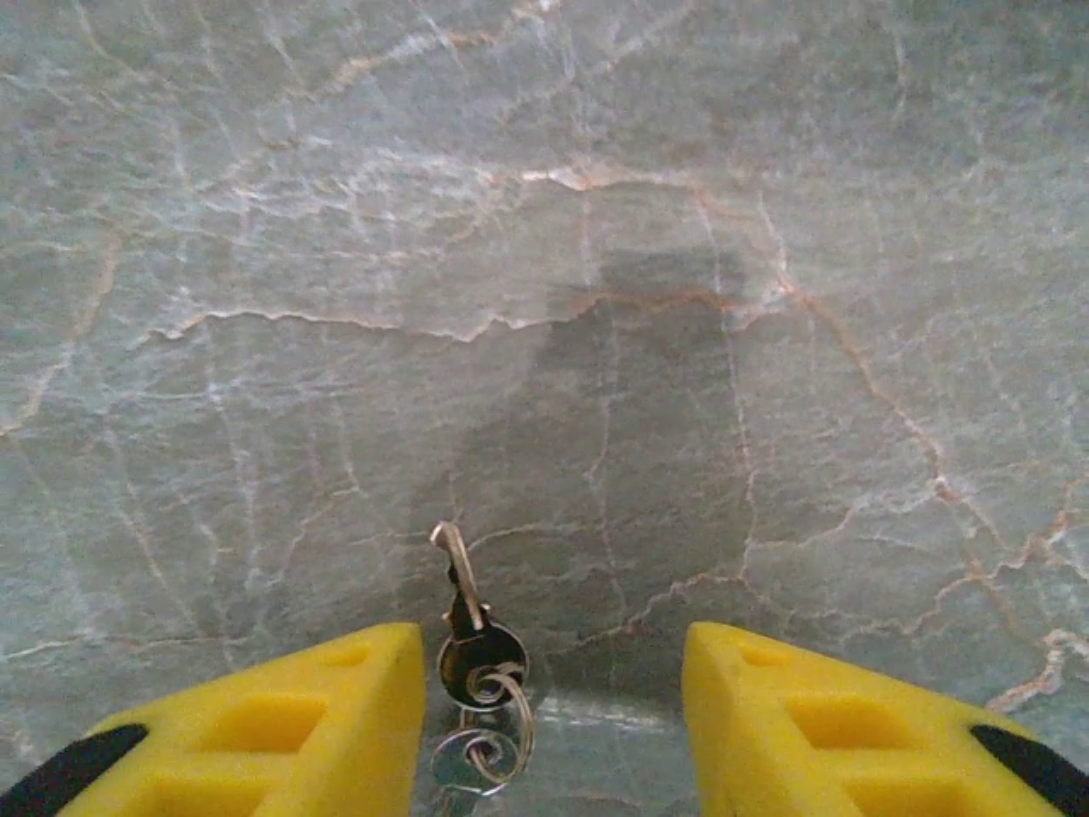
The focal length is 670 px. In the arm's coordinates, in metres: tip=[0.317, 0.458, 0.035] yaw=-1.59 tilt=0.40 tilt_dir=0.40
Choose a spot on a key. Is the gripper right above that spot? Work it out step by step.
Key: at (468, 618)
Where the gripper would land: (566, 620)
Error right in the picture ≈ -0.015 m
Error up in the picture ≈ 0.000 m
Picture right, in the arm's axes = (cos(yaw), sin(yaw)) = (cos(-1.59), sin(-1.59)) = (-0.019, -1.000)
Picture up, in the arm's axes = (-sin(yaw), cos(yaw)) = (1.000, -0.019)
Move = error right × picture right + error up × picture up = -0.015 × (-0.019, -1.000) + 0.000 × (1.000, -0.019) = (0.000, 0.015) m
New position = tip + move = (0.317, 0.458) + (0.000, 0.015) = (0.317, 0.473) m
Length of the move = √(0.000² + 0.015²) = 0.015 m
Lined up (within 0.02 m)? 0.015 < 0.02, so yes
